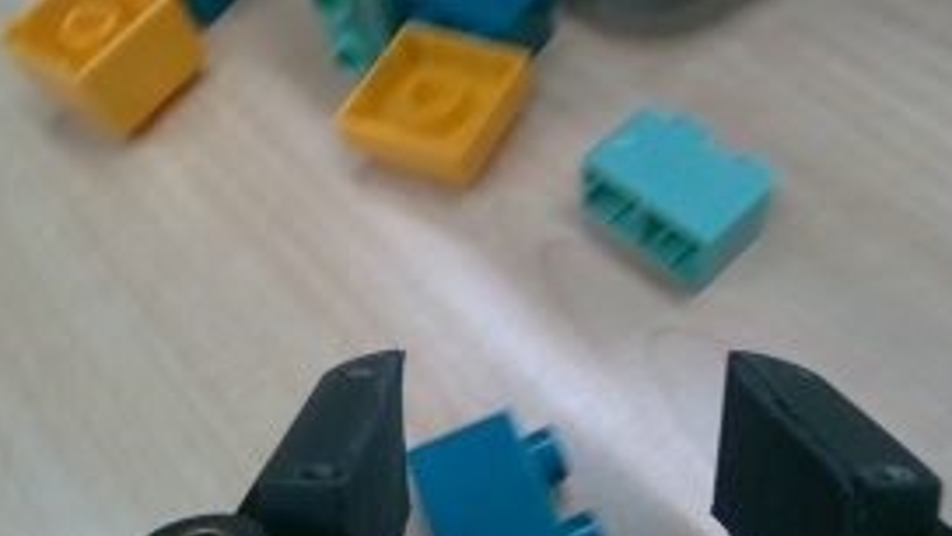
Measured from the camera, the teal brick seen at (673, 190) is 13.9 centimeters away.
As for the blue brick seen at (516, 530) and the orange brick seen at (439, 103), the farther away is the orange brick.
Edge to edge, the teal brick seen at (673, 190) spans 3.3 centimeters.
